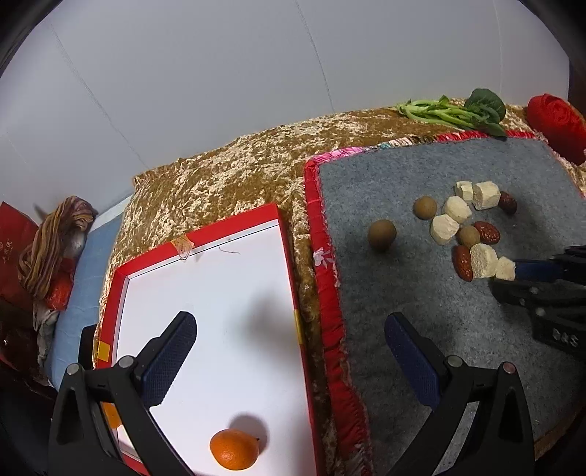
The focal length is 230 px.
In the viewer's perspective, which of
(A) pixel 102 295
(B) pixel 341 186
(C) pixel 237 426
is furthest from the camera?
(A) pixel 102 295

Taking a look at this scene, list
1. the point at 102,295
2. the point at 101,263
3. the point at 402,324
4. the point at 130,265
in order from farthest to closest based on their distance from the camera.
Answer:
the point at 101,263, the point at 102,295, the point at 130,265, the point at 402,324

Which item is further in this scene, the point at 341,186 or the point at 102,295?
the point at 102,295

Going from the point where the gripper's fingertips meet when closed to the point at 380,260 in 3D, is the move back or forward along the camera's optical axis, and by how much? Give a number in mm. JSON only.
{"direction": "forward", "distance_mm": 43}

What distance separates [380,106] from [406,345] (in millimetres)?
373

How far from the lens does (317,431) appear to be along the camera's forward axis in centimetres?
11.3

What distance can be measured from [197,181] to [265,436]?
33.8 centimetres

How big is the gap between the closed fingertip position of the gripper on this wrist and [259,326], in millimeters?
61

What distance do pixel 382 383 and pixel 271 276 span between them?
0.128 metres

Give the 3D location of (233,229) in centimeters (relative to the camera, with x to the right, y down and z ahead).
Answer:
(-6.0, -1.9, 23.2)

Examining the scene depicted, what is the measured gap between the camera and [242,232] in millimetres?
235

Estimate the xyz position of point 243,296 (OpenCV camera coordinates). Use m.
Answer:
(-0.043, 0.043, 0.198)

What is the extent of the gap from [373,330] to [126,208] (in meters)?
0.489

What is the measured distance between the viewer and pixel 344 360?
0.133 meters

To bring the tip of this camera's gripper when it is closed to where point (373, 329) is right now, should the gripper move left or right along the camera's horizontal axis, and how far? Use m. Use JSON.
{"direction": "right", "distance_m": 0.057}

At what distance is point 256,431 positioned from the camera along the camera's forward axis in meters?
0.127

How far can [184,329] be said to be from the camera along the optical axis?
0.090 m

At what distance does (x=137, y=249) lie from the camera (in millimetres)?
301

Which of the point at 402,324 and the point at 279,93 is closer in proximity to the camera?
the point at 402,324

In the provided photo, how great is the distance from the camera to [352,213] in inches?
7.90

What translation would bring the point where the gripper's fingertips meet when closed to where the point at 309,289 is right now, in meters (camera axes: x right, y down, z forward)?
(0.015, -0.003, 0.042)

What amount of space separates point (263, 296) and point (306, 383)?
0.290ft

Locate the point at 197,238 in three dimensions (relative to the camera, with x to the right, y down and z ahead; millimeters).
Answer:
(-103, -10, 235)

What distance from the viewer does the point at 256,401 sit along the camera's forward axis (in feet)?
0.463

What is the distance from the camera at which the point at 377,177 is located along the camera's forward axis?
0.216 meters

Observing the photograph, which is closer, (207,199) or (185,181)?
(207,199)

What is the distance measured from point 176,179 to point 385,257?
34.7 cm
